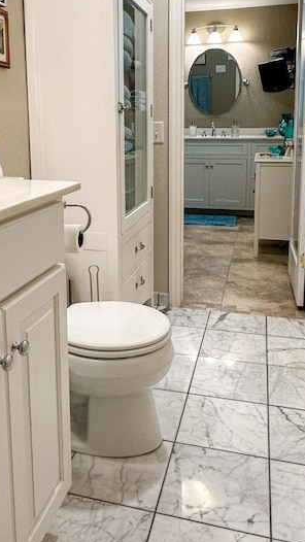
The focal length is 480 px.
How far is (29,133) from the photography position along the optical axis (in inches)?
74.3

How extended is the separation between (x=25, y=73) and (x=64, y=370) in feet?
4.05

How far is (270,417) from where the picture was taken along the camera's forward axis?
186cm

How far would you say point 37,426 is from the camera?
106 cm

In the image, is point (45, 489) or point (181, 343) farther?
point (181, 343)

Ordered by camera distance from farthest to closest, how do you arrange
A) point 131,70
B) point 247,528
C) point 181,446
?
point 131,70
point 181,446
point 247,528

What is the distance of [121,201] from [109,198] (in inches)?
2.8

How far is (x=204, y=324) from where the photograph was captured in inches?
103

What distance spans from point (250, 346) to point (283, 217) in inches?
67.0

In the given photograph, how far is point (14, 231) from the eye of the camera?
885 millimetres

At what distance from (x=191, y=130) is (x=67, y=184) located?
469cm

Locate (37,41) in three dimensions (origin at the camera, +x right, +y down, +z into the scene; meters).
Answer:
(-0.46, -0.92, 1.77)

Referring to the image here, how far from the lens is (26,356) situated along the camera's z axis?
0.97 metres

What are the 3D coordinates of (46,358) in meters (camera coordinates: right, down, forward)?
(-0.24, 0.18, 1.09)

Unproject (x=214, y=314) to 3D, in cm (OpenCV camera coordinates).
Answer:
(34, 22, 276)

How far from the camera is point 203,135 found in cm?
548

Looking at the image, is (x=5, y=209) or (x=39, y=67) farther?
(x=39, y=67)

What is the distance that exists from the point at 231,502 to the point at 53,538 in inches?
19.5

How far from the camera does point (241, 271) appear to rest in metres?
3.56

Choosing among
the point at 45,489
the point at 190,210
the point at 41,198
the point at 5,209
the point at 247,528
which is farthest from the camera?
the point at 190,210

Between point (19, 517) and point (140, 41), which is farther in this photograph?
point (140, 41)

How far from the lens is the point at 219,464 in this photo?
1620mm

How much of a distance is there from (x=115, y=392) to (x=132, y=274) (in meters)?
0.80
